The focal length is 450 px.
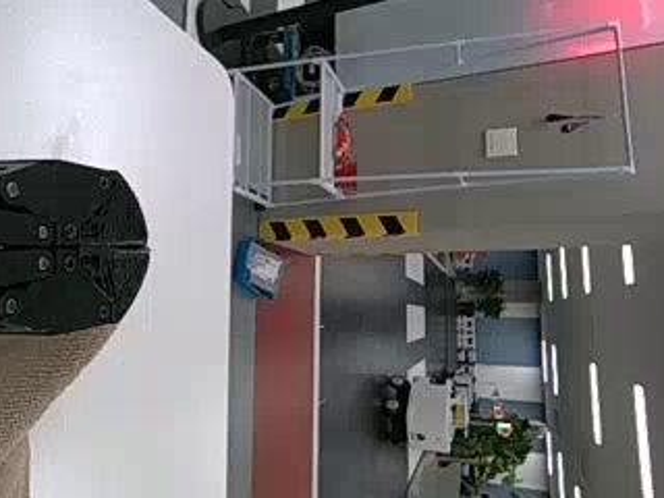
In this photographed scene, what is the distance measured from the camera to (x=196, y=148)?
0.467 m

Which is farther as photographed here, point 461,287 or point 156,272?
point 461,287

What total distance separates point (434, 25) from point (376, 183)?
0.823 metres

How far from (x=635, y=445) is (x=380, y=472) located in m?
3.146

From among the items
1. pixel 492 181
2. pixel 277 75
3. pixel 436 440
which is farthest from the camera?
pixel 436 440

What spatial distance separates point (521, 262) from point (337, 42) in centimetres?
1295.0

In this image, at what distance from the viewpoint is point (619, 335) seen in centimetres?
602.8

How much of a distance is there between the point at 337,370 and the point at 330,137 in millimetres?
2116

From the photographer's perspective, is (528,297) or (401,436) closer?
(401,436)

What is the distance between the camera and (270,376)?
2378 mm

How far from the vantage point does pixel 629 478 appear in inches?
226.88

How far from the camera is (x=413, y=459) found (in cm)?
660.6

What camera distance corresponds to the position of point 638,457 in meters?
5.448

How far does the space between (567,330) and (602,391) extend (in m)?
2.718

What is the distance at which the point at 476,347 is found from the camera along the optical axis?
46.421 feet

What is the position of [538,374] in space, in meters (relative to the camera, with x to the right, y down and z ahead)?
(5.971, 3.652, 13.484)

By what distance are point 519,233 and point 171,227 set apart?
1.981 m

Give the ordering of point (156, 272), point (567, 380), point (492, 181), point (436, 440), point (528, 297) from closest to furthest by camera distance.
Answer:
point (156, 272) → point (492, 181) → point (436, 440) → point (567, 380) → point (528, 297)

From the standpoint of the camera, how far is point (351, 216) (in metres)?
2.135

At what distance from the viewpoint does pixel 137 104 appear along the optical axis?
389mm

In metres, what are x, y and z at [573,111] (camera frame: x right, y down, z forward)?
(0.973, -0.559, 1.878)

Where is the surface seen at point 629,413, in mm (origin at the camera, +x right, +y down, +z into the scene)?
(3598, 2003, 5690)

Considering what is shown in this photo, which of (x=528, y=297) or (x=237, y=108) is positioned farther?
(x=528, y=297)
